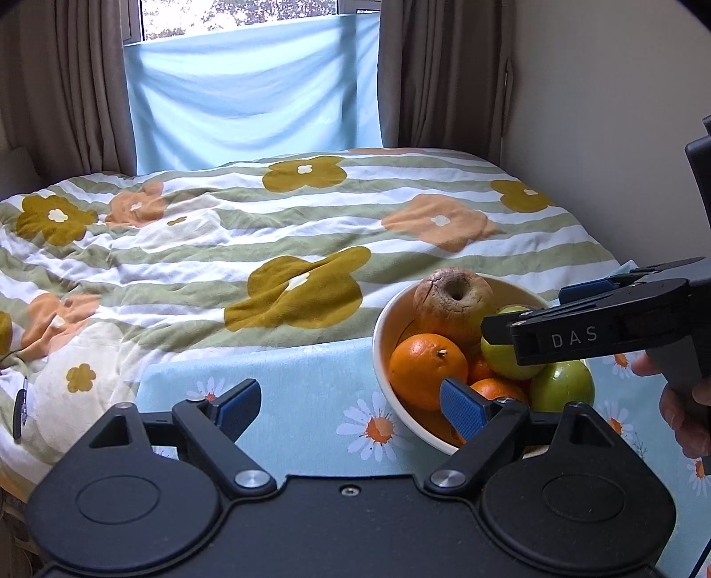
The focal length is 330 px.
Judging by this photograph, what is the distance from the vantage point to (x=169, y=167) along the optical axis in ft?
4.122

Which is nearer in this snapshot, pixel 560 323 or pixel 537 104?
pixel 560 323

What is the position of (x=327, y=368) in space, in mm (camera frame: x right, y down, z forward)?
(-20, 52, 286)

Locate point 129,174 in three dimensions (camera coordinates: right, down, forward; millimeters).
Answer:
(-997, -608, 1163)

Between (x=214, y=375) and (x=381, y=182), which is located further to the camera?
(x=381, y=182)

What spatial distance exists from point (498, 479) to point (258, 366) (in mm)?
255

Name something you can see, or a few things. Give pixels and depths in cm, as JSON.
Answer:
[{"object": "bowl", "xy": [382, 351], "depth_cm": 26.1}, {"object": "wall", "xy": [600, 111], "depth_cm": 68.2}]

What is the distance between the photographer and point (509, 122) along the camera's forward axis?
1151mm

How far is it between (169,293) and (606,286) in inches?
28.58

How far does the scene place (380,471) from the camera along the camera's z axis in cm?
22.1

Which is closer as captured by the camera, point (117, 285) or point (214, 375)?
point (214, 375)

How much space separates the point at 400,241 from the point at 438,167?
49.5 cm

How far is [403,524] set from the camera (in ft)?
0.164

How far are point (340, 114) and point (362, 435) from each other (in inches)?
56.37

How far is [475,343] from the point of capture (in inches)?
10.04

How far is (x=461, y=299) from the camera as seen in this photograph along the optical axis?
0.859 ft

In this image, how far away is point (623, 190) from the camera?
706 millimetres

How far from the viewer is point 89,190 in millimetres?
916
